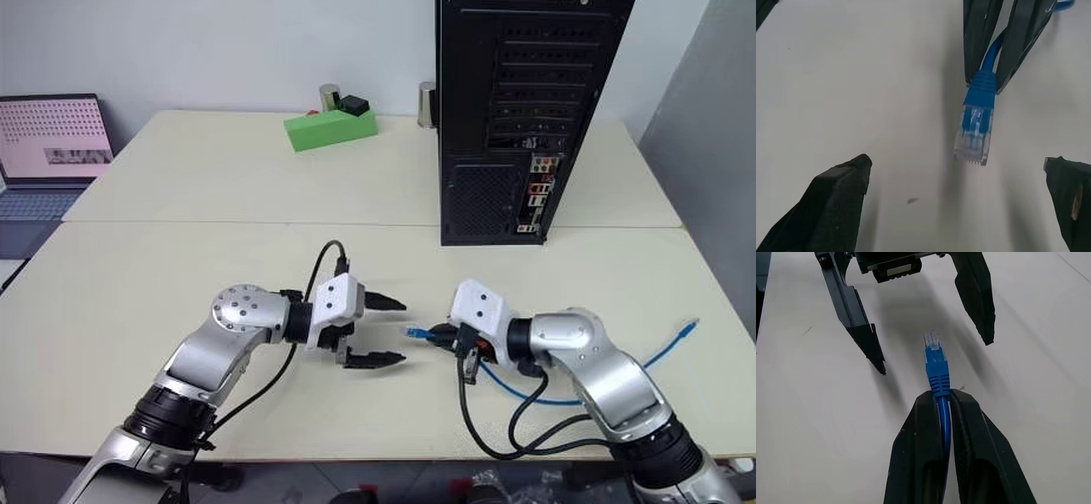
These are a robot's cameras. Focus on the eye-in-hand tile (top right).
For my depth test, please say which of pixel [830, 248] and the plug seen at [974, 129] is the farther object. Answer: The more distant is the plug seen at [974, 129].
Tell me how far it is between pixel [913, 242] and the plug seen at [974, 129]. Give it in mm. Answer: Around 69 mm.
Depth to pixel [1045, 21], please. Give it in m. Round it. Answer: I'd estimate 0.10 m.
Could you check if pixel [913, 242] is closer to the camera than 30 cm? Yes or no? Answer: yes
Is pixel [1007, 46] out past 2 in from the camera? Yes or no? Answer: yes
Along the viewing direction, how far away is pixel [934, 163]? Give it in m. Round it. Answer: I'd estimate 0.16 m.
